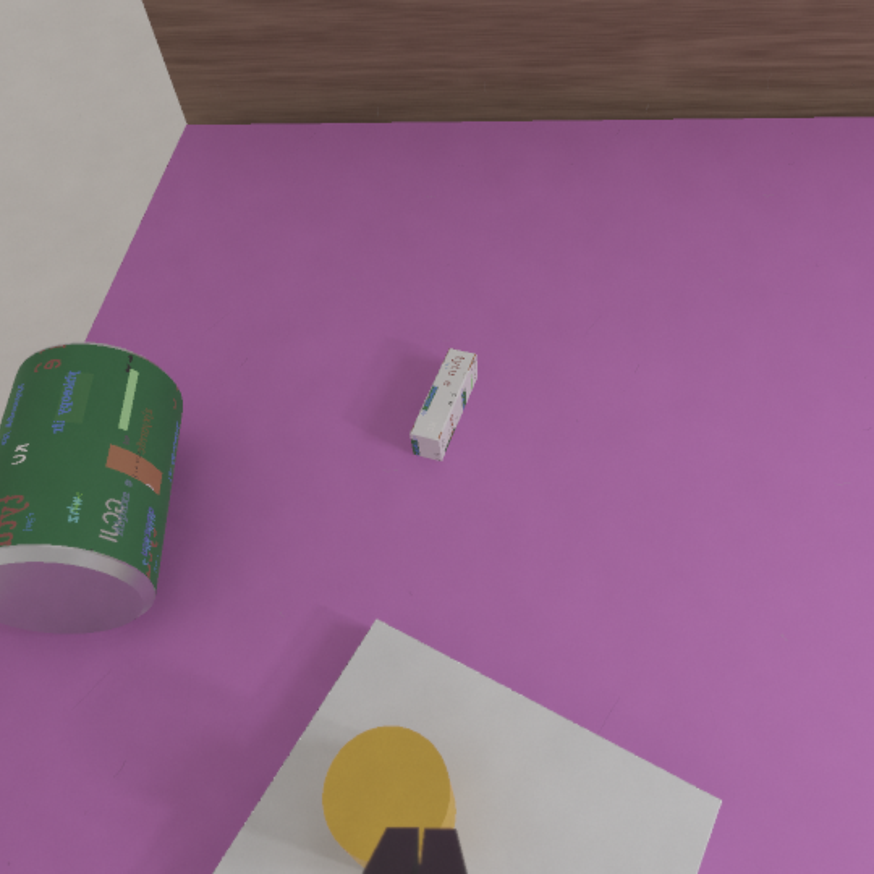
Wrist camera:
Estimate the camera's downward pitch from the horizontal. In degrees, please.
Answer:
54
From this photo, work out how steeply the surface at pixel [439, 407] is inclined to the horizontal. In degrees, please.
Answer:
0
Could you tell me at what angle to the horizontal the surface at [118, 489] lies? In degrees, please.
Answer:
52
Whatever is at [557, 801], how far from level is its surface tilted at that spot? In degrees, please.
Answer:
0
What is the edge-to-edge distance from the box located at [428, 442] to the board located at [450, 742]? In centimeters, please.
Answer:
9.0
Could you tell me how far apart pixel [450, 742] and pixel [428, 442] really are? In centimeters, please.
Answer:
13.9
